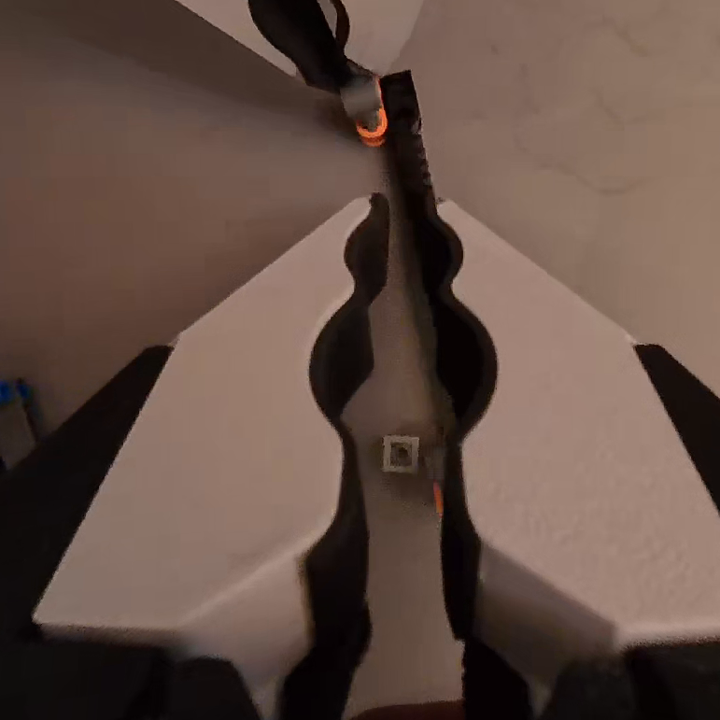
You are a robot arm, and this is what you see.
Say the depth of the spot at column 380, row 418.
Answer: ~18.0 cm
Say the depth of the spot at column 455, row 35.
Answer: ~18.0 cm
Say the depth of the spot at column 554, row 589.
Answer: ~6.8 cm
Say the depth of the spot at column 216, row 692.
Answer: ~6.2 cm
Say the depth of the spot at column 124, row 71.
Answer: ~19.2 cm
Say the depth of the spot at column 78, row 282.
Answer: ~19.2 cm
